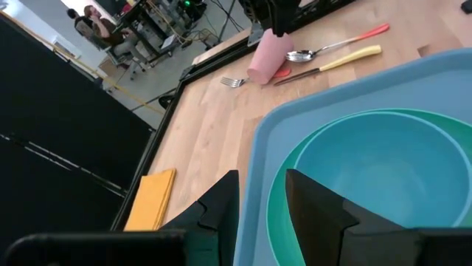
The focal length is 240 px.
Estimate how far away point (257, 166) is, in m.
0.400
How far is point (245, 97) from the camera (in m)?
0.579
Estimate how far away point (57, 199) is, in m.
1.838
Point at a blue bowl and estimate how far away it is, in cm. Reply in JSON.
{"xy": [382, 157], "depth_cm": 27.4}
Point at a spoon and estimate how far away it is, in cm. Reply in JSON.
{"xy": [304, 55], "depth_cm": 51.4}
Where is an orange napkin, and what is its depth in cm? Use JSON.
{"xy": [151, 199], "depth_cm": 53.8}
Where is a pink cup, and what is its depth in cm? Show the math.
Location: (274, 47)
Edges: (256, 51), (281, 63)
Size in pixels = sqrt((281 - 256)^2 + (63 - 51)^2) = 28 px
Actual size ≈ 6.2 cm
Depth = focal length * actual size / size in pixels = 240 * 6.2 / 28 = 53.1 cm
